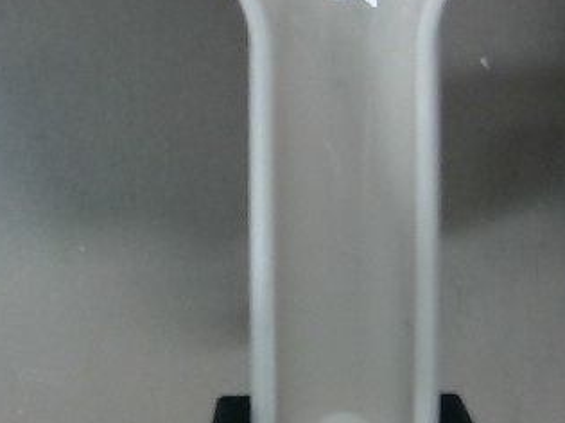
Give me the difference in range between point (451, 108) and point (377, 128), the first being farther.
5.6 cm
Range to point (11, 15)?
22.0 cm
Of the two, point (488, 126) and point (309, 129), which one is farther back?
point (488, 126)
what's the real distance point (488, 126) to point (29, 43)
12.1 cm
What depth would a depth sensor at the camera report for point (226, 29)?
21.5 cm
